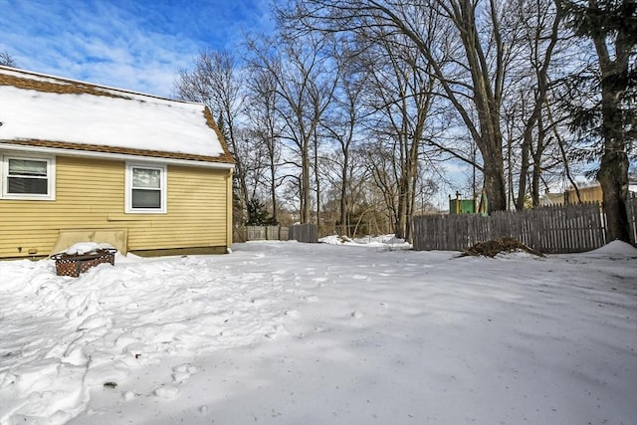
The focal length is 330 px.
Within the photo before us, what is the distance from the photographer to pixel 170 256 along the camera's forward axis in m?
9.20

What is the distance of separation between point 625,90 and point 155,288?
7.27 m

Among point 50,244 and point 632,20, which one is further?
point 50,244

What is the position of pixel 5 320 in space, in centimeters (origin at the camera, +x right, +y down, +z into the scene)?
(-358, 124, 374)

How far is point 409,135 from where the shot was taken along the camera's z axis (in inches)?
586

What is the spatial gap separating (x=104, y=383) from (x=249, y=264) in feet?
15.7

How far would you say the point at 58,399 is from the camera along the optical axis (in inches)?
81.1

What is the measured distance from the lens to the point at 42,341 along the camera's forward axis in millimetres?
3031

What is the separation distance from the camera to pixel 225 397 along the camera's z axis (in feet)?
6.87

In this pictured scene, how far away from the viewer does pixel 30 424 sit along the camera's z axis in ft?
6.03

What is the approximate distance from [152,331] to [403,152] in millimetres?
20703

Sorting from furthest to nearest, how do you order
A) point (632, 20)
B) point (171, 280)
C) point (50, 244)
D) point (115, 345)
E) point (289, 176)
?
point (289, 176) → point (50, 244) → point (171, 280) → point (632, 20) → point (115, 345)

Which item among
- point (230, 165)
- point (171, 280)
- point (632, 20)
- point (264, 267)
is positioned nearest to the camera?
point (632, 20)

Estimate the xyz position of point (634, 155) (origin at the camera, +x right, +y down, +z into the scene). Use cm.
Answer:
(581, -104, 601)

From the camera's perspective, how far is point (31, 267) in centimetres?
649

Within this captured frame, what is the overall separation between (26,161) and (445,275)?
31.0 ft

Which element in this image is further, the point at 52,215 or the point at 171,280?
the point at 52,215

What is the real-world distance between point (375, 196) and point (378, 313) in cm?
2852

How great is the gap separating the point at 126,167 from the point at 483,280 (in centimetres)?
884

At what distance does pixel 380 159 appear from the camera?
2441 centimetres

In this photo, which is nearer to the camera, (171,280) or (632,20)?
(632,20)

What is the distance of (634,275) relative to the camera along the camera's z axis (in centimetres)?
521

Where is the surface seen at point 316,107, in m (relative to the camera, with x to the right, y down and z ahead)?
(-0.19, -8.18, 25.58)
